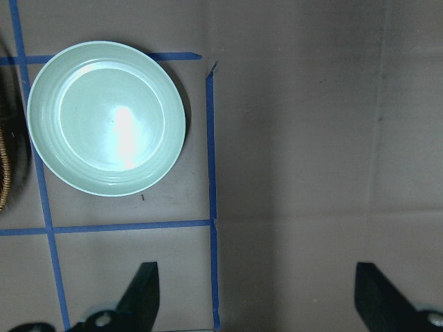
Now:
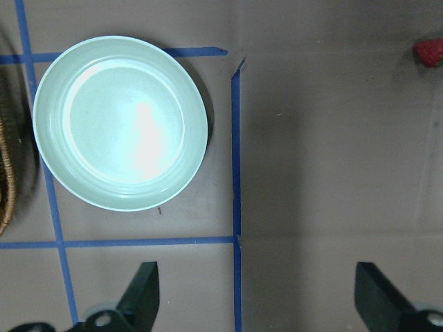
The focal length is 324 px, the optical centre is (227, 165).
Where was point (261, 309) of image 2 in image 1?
[235, 286]
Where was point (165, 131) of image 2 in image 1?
[147, 126]
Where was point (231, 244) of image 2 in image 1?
[208, 227]
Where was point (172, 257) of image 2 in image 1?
[154, 240]
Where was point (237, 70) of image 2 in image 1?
[210, 73]
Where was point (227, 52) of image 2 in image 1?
[201, 56]
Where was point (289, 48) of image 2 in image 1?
[255, 53]
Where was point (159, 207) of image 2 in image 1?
[142, 194]
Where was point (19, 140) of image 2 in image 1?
[12, 134]
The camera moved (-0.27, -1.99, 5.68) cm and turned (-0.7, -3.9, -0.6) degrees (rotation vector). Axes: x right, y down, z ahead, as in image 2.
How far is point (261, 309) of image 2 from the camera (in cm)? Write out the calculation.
Same point in image 1: (235, 286)
Lens distortion: small
Corrected for the turn = (235, 286) rotated by (0.7, 3.9, 0.6) degrees = (256, 282)
Disparity in y = 282 - 309 = -27 px
Pixels from centre = 282 - 165 = 117 px
Depth = (focal length · move down - pixels from centre · move ahead) / disparity = (324 · (-1.99) - 117 · 5.68) / (-27) = (-644.76 - 664.56) / (-27) = -1309.32 / (-27) = 48.5 cm
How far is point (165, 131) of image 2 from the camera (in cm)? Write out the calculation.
Same point in image 1: (147, 126)
Lens distortion: small
Corrected for the turn = (147, 126) rotated by (0.7, 3.9, 0.6) degrees = (170, 122)
Disparity in y = 122 - 131 = -9 px, too small to triangulate
Depth ≈ 39.6 cm
